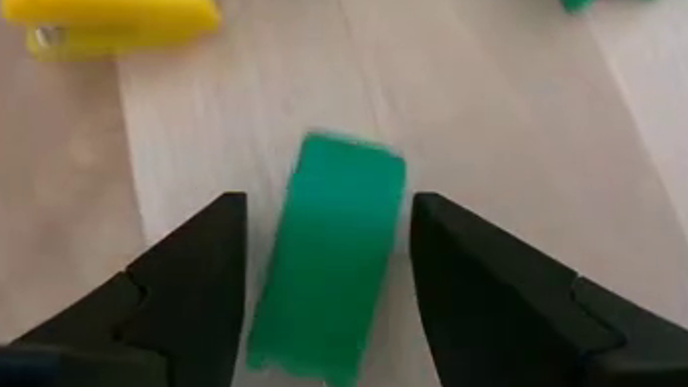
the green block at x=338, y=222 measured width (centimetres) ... 1.8
